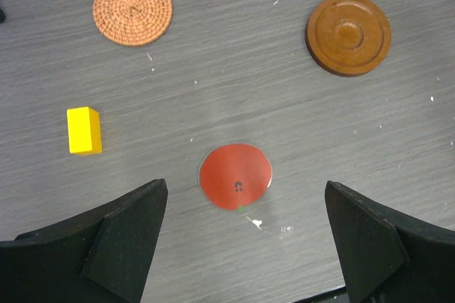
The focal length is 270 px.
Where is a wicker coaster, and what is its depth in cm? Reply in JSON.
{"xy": [132, 21], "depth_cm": 34.2}
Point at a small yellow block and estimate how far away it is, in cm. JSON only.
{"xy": [83, 117], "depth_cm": 30.5}
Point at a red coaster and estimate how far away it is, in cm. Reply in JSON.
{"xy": [236, 170], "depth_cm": 32.9}
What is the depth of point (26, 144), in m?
0.32
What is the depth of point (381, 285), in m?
0.09
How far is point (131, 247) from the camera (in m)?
0.10
